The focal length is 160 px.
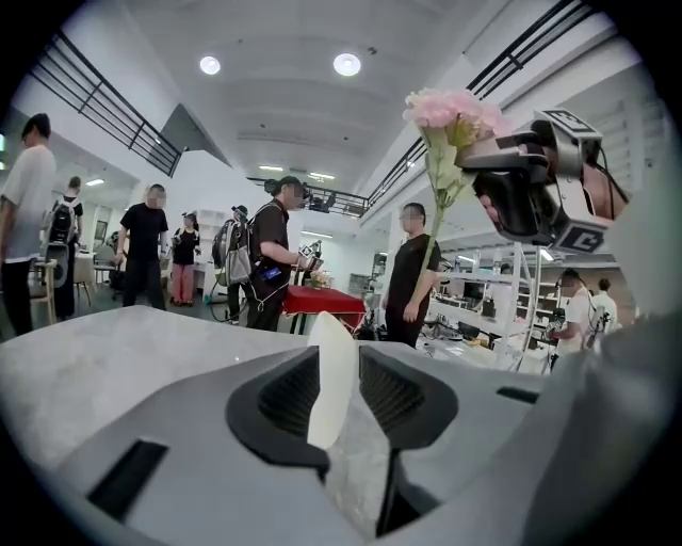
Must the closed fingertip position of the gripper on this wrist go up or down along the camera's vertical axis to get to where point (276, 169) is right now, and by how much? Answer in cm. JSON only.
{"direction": "up", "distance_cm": 495.0}

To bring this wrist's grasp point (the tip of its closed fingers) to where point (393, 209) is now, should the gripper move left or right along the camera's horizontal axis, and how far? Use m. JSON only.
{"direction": "right", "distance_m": 1.071}

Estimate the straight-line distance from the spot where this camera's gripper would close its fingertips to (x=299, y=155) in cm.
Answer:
800.1

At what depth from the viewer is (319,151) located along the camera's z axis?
5.79 m

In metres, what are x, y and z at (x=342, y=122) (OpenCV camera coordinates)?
(0.122, -4.925, 4.193)

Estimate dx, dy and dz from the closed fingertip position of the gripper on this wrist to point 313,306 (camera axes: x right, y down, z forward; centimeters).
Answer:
(-22.9, 26.1, 127.8)

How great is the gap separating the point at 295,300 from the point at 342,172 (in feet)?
24.98

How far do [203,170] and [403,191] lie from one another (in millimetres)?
4545

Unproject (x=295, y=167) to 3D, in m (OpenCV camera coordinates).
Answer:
(-2.086, -4.989, 6.876)

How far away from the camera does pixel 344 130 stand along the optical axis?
4561mm

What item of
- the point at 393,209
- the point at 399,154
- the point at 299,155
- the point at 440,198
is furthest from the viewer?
the point at 299,155

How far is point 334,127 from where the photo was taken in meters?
4.48

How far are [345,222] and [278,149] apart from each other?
4.56 m

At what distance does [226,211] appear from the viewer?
293.2cm

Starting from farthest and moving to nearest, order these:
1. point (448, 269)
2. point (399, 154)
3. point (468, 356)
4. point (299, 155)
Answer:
point (299, 155)
point (399, 154)
point (448, 269)
point (468, 356)

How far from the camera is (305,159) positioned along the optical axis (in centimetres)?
629.5

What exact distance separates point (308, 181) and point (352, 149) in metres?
3.08

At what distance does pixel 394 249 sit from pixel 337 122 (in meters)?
4.90

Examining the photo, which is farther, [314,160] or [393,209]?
[314,160]

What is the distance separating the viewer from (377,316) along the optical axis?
2.84m

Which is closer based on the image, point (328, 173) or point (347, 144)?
point (347, 144)

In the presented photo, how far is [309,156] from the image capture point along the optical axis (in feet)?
19.90

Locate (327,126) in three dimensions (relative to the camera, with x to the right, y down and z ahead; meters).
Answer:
(-0.386, -4.998, 4.443)

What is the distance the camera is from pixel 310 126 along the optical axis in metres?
4.48

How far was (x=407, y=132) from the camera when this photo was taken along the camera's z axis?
328.5 centimetres
